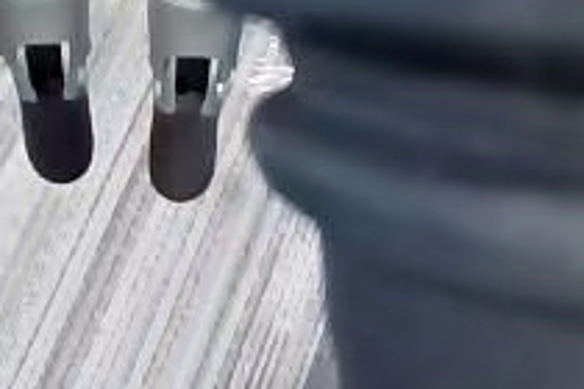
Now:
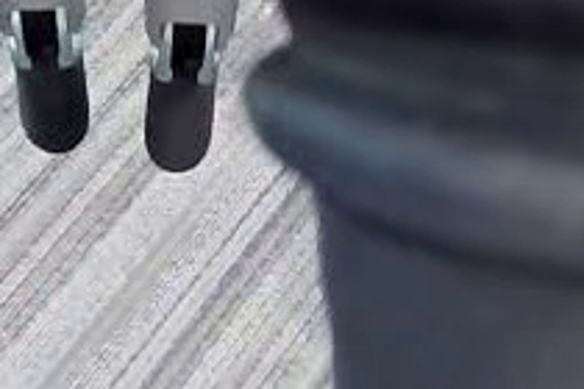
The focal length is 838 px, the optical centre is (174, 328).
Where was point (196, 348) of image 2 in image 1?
[89, 318]
